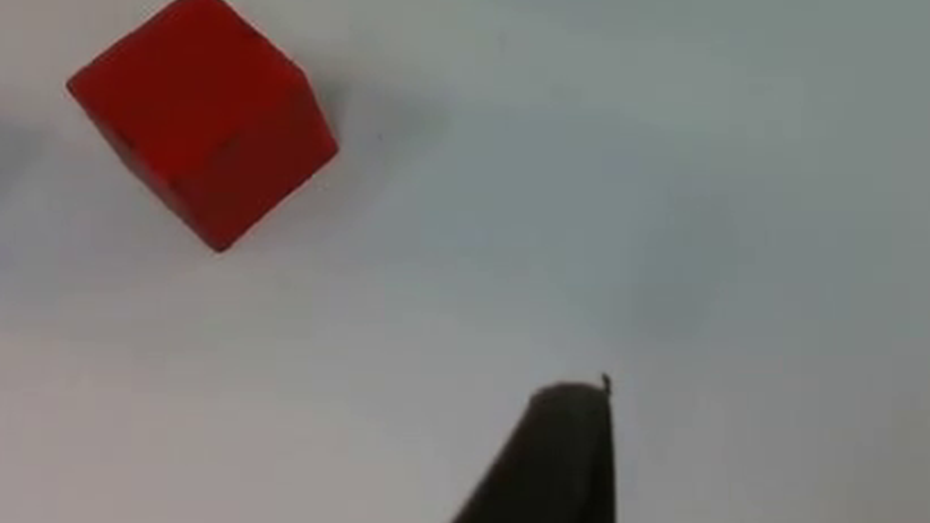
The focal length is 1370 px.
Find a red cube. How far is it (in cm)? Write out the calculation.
Position in the image: (209, 112)
Edges: (138, 29), (283, 197)
Size in the image = sqrt((283 - 138)**2 + (197 - 29)**2) = 222 px
Actual size ~ 6.5 cm
Distance = focal length * actual size / size in the image = 1370 * 6.5 / 222 = 40.1 cm
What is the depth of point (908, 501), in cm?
38.1
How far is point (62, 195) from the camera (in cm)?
43.2
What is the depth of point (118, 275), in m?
0.418
